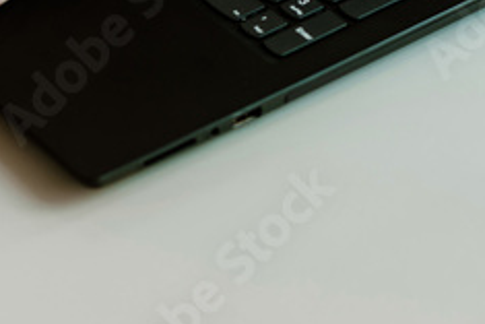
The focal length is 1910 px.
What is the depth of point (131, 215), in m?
0.681
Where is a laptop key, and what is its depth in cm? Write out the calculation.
Pixel: (304, 34)
Endpoints: (267, 48), (341, 19)
Span in pixels = sqrt((341 - 267)^2 + (48 - 19)^2) = 79 px
Actual span ≈ 3.0 cm
Depth = focal length * actual span / span in pixels = 1910 * 3.0 / 79 = 72.5 cm
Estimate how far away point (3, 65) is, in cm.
71.4
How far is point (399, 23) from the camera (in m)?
0.728
